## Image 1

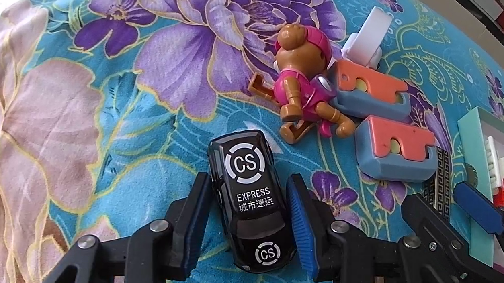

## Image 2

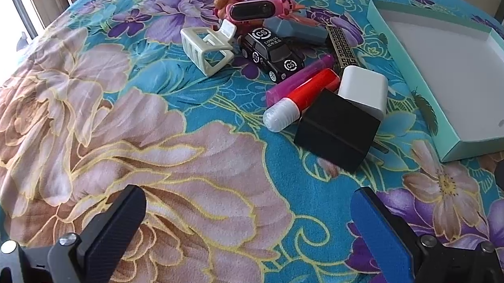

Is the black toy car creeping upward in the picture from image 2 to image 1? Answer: No
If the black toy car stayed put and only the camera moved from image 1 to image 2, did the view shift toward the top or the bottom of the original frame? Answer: The bottom
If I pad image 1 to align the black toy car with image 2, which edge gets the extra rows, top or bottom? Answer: Bottom
